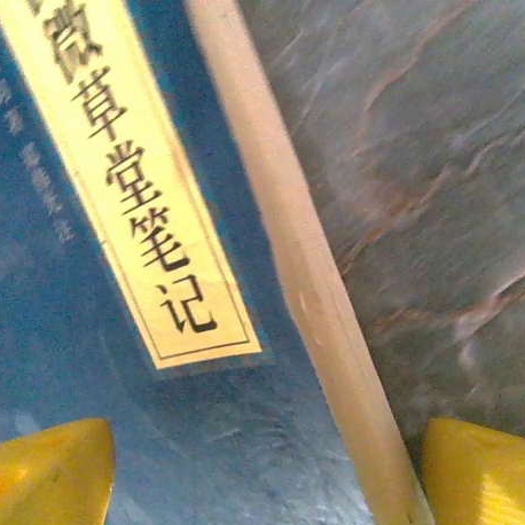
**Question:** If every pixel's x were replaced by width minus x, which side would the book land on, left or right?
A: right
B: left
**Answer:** A

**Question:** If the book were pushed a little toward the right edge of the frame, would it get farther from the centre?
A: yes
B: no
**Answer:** B

